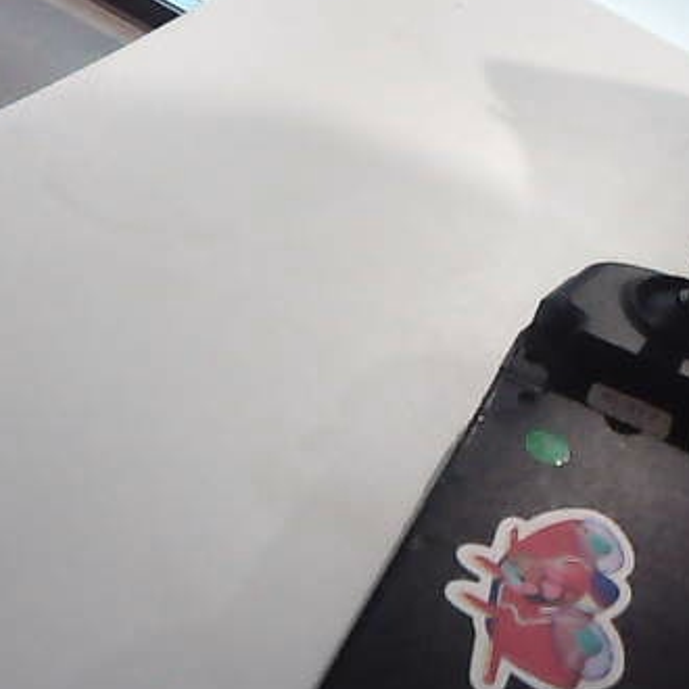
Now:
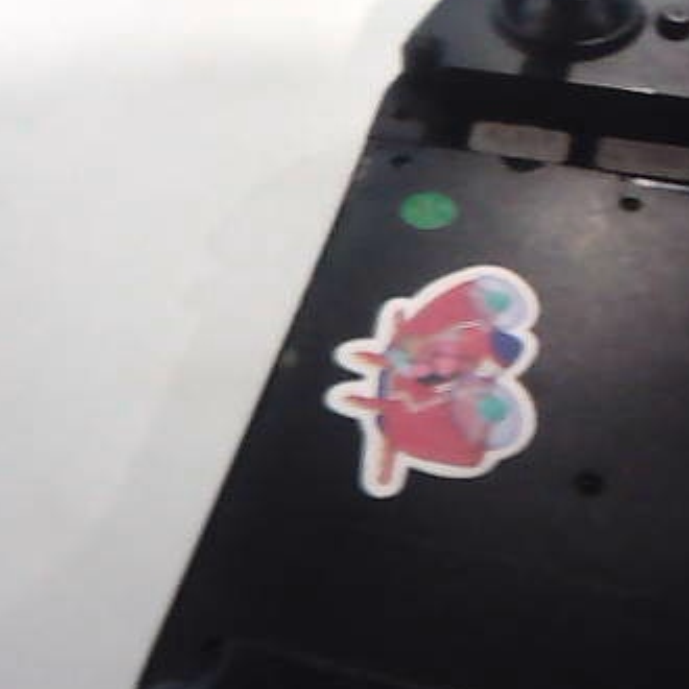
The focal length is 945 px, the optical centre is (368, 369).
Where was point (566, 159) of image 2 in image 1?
[668, 438]
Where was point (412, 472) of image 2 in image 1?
[514, 680]
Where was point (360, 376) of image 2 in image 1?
[476, 578]
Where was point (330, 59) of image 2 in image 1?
[459, 280]
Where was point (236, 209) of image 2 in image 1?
[359, 385]
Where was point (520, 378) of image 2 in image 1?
[614, 622]
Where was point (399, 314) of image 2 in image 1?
[514, 532]
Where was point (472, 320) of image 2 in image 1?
[577, 556]
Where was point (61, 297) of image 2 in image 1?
[195, 416]
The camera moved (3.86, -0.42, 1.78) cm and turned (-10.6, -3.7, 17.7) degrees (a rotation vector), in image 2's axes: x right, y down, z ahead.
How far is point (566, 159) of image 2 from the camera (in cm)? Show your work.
In image 1: (668, 438)
Lens distortion: small
Without the rotation = (668, 438) rotated by (10.6, 3.7, -17.7) degrees = (720, 157)
Disparity in x = 720 - 566 = 154 px
Pixels from centre = 720 - 368 = 352 px
Depth = (focal length × move right - pixels from centre × move ahead) / disparity = (945 × 3.86 - 352 × 1.78) / 154 = (3647.7 - 626.56) / 154 = 3021.14 / 154 = 19.6 cm
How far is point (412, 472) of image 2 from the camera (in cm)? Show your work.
In image 1: (514, 680)
Lens distortion: small
Without the rotation = (514, 680) rotated by (10.6, 3.7, -17.7) degrees = (629, 435)
Disparity in x = 629 - 412 = 217 px
Pixels from centre = 629 - 368 = 261 px
Depth = (focal length × move right - pixels from centre × move ahead) / disparity = (945 × 3.86 - 261 × 1.78) / 217 = (3647.7 - 464.58) / 217 = 3183.12 / 217 = 14.7 cm
